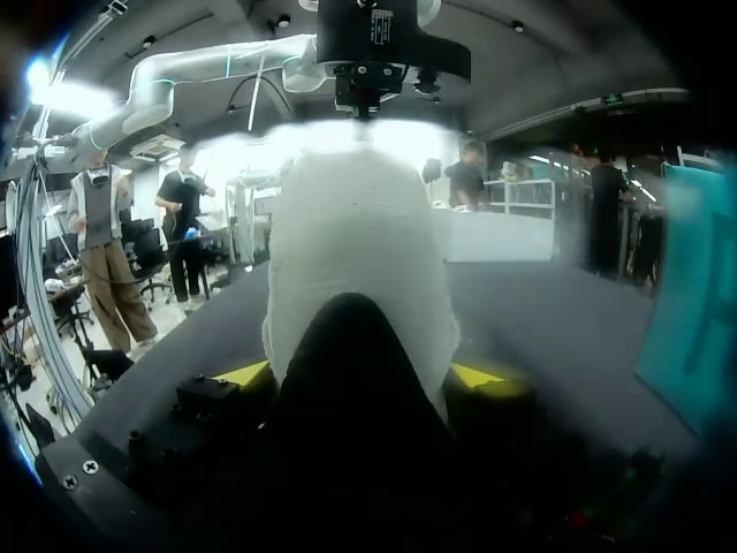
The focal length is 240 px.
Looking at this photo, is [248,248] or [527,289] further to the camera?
[248,248]

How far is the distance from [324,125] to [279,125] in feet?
2.74

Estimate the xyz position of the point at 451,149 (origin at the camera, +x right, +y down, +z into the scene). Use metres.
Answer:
(1.892, -2.707, 4.271)

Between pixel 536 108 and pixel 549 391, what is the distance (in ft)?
14.73

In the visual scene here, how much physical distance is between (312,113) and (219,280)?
11.835 feet

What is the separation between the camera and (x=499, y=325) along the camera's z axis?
194mm

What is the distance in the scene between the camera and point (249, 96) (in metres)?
2.99

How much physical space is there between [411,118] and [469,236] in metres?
4.79

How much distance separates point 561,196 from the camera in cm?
228.4

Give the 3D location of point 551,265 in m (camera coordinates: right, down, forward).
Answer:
(0.407, -0.030, 0.403)

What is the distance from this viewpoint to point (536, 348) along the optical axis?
0.15 metres

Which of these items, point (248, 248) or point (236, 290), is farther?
point (248, 248)

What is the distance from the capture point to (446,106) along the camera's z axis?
152.40 inches

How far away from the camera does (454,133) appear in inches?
162.42

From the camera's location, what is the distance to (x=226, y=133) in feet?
11.33

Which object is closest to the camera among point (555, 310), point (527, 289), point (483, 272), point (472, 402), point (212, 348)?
point (472, 402)

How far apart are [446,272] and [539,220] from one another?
0.30 metres

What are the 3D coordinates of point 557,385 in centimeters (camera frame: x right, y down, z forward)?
(12.7, 6.8, 10.7)

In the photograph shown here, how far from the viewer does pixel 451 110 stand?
390.5 centimetres

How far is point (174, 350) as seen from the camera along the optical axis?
16.2cm

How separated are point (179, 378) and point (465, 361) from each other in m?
0.21

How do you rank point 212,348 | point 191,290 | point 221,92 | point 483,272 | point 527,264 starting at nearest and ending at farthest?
point 212,348
point 483,272
point 527,264
point 191,290
point 221,92

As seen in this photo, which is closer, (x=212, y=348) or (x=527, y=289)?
(x=212, y=348)
